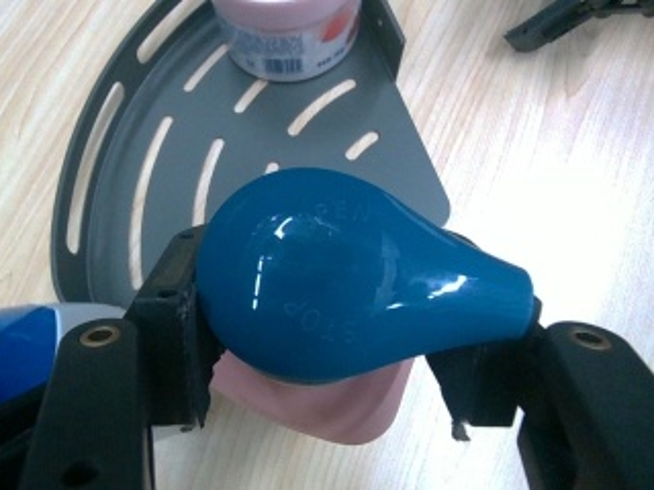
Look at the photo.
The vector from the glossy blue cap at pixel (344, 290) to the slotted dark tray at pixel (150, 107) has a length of 26 centimeters.
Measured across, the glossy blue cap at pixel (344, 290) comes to 3 centimeters.
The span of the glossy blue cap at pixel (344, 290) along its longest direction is 5 centimeters.
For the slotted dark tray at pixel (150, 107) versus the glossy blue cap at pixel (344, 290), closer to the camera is the glossy blue cap.
